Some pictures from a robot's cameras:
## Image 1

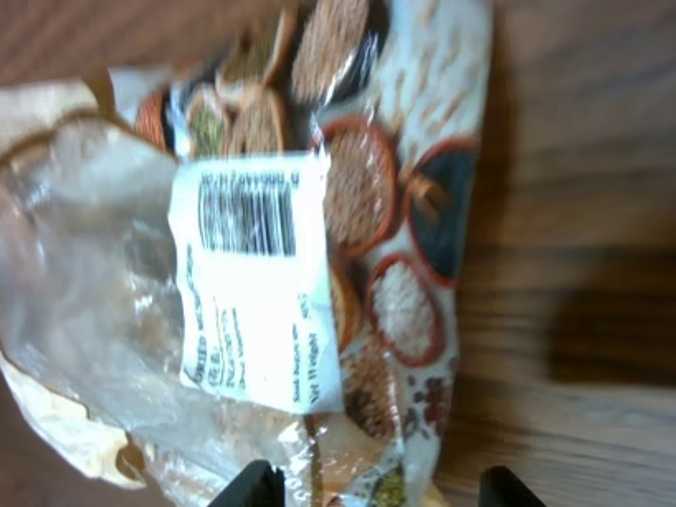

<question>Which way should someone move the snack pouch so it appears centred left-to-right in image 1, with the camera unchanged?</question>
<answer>right</answer>
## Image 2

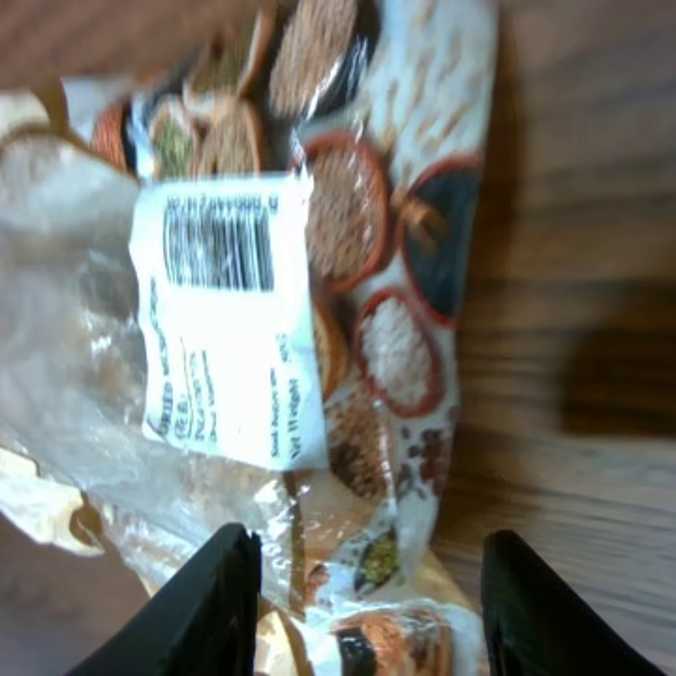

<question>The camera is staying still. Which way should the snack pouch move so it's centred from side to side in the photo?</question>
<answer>right</answer>
